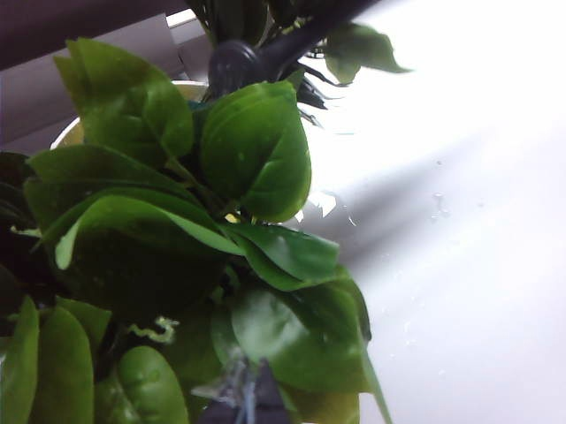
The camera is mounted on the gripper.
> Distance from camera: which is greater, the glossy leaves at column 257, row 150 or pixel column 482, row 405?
pixel column 482, row 405
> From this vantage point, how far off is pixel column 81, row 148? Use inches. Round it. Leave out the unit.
5
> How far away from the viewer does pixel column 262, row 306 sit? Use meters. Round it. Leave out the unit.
0.15
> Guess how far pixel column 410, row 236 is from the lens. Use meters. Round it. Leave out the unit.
0.39
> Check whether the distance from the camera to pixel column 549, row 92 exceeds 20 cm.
Yes.
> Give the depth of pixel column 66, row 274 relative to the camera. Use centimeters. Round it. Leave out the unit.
12
